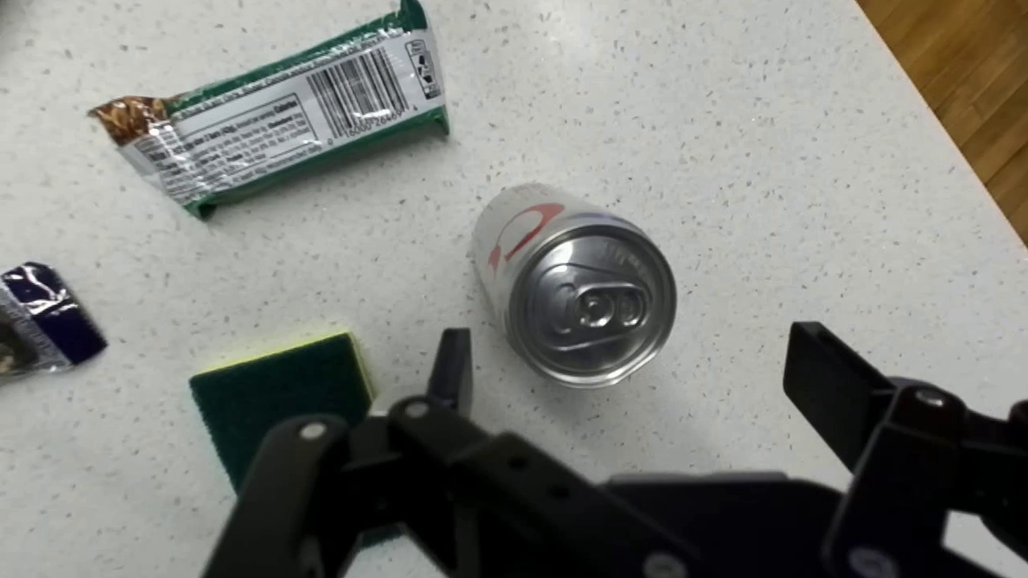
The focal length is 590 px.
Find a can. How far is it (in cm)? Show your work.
Pixel: (573, 270)
Edge pixels: (509, 341), (629, 221)
Size in the image = √((629 - 509)² + (341 - 221)²) = 170 px
Actual size ≈ 5.1 cm
Distance from the camera = focal length × actual size / size in the image = 590 × 5.1 / 170 = 17.7 cm
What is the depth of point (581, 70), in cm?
26.5
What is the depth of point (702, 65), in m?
0.275
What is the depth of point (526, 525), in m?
0.081
